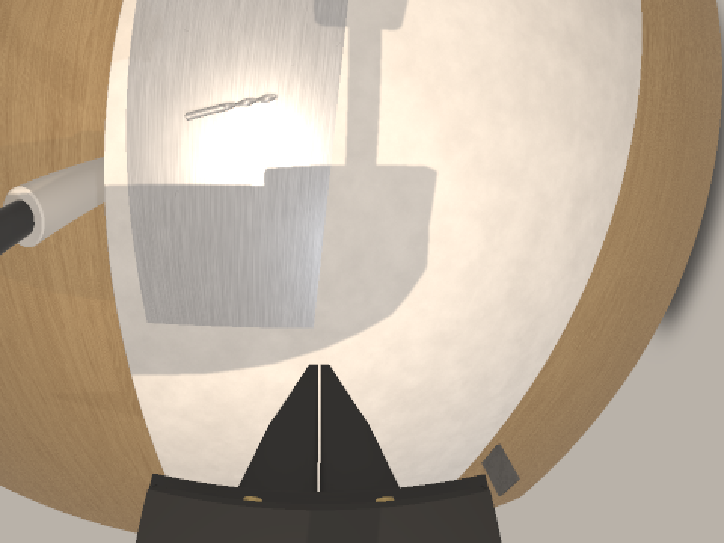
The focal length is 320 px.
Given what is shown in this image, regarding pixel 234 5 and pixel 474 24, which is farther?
pixel 474 24

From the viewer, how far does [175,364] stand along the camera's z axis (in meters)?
0.425

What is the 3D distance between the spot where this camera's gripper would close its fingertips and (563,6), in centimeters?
61.1

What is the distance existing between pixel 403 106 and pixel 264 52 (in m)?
0.172

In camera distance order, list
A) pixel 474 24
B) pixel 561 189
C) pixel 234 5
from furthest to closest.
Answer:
pixel 561 189, pixel 474 24, pixel 234 5

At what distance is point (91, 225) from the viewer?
0.934 meters

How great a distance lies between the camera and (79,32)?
0.589 metres

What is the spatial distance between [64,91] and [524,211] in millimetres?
1481

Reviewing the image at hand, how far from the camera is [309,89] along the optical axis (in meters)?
0.312

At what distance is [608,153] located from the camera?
0.457 meters

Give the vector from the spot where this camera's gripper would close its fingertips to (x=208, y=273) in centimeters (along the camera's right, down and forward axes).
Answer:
(-17.9, -3.6, 25.4)

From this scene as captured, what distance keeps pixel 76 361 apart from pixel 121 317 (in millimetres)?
1461

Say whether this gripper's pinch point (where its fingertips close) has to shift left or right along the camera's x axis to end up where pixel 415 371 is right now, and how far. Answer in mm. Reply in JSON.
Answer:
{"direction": "right", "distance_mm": 116}

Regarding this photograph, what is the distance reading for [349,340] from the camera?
1.575 ft

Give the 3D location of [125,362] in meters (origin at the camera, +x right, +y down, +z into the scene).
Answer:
(-1.168, 0.468, 1.243)

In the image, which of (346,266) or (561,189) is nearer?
(346,266)

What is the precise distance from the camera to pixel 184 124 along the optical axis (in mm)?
290

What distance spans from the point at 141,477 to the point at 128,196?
2642 millimetres

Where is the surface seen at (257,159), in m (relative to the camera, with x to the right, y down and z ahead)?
(-0.116, -0.128, 0.332)

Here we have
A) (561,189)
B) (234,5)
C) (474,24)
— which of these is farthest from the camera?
(561,189)

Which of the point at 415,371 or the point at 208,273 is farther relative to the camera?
the point at 415,371

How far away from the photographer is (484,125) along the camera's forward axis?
0.381 metres

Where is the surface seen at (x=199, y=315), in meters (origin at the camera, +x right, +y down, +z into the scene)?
(-0.223, 0.063, 0.399)

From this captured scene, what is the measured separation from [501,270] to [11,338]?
7.485 feet

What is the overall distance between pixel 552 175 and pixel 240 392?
0.627m

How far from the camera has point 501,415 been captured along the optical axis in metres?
0.731
